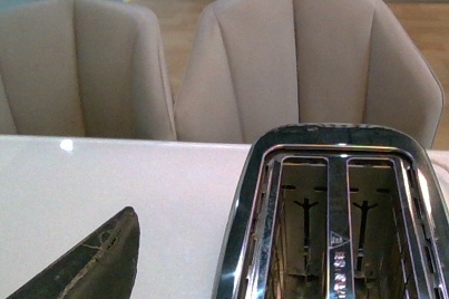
**Question:** Please report the distance between the lens and the toaster @ (345, 256). [cm] No need to be exact. Digits only.
**Answer:** 28

**Question:** Does the end effector have to travel left to line up with the toaster @ (345, 256)?
**Answer:** no

